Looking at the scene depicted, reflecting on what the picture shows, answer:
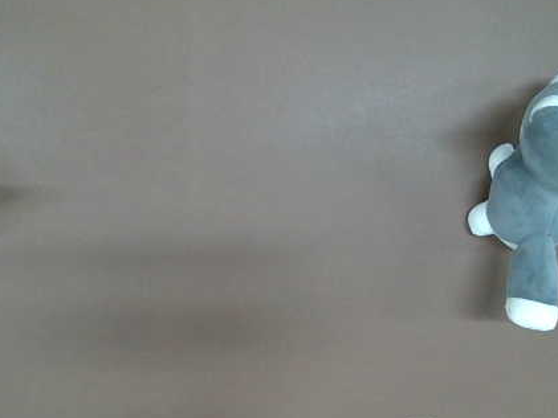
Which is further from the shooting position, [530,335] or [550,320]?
[530,335]

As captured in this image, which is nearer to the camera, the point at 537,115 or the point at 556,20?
the point at 537,115

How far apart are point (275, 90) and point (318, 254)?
7.97 inches

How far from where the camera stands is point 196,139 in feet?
2.040

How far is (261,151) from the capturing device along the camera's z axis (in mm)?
620

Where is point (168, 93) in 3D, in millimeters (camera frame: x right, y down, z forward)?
(-129, -136, 618)

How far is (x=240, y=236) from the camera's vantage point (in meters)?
0.630

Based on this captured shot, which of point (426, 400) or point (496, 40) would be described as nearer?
point (496, 40)

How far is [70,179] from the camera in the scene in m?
0.632

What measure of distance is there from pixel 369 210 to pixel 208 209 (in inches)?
7.66

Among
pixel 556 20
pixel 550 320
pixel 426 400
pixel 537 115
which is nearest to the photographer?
pixel 537 115

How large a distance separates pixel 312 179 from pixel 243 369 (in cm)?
25.8

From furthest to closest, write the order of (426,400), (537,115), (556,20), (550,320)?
(426,400), (556,20), (550,320), (537,115)

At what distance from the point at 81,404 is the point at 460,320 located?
19.75 inches

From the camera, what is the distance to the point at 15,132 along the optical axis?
63.0 cm

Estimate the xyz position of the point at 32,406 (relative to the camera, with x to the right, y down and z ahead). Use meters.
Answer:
(-0.325, 0.261, 0.662)

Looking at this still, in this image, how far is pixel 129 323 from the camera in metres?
0.646

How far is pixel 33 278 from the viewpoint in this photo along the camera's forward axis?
2.119 feet

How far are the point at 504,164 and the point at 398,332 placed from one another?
0.781 feet

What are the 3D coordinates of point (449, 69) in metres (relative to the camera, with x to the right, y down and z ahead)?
(0.199, -0.162, 0.602)

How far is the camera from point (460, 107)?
0.605 meters

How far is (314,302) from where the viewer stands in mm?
634

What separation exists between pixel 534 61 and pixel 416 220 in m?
0.227
